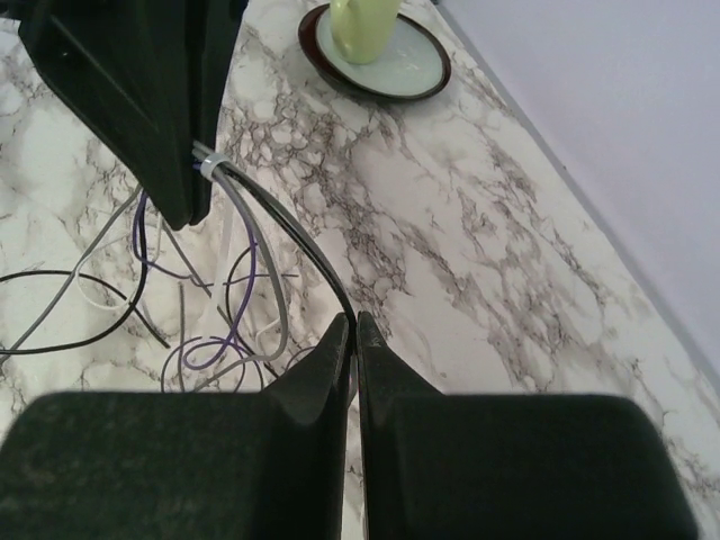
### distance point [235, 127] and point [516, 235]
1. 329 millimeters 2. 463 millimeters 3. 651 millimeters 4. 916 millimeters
1

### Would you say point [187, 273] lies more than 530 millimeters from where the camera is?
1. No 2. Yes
1

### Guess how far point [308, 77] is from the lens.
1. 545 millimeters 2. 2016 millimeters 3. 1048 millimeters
1

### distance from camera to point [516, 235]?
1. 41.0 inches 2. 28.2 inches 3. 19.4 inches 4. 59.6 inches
3

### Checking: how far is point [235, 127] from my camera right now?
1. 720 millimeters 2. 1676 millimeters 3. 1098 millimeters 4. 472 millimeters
4

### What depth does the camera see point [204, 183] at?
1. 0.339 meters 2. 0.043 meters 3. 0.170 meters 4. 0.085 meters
3

